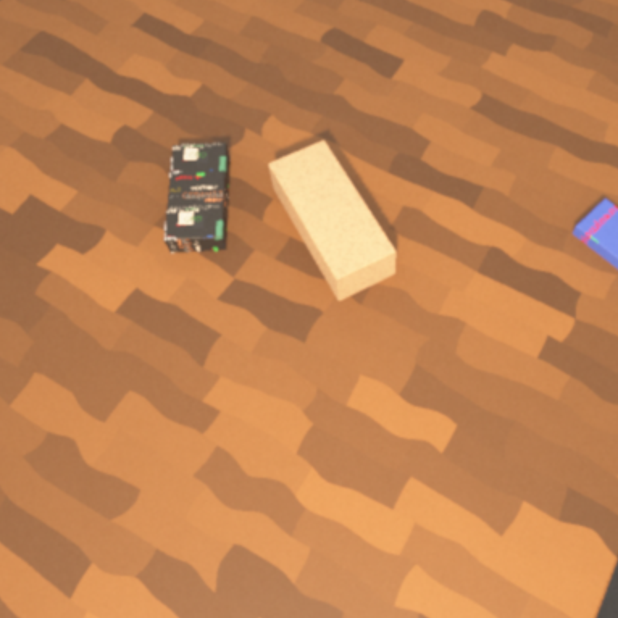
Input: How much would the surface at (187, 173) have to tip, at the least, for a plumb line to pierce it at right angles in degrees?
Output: ~0 deg.
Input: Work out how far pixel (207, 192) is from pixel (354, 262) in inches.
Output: ~6.2 inches.
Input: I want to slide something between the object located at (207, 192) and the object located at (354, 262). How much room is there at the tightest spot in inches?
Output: ~1.7 inches.
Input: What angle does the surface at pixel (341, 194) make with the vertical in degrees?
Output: ~90 deg.
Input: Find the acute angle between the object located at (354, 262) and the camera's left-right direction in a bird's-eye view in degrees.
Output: ~64 deg.
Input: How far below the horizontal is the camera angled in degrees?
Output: ~64 deg.
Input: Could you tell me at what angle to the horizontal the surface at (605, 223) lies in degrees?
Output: ~0 deg.
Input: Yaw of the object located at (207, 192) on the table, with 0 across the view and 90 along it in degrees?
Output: ~89 deg.
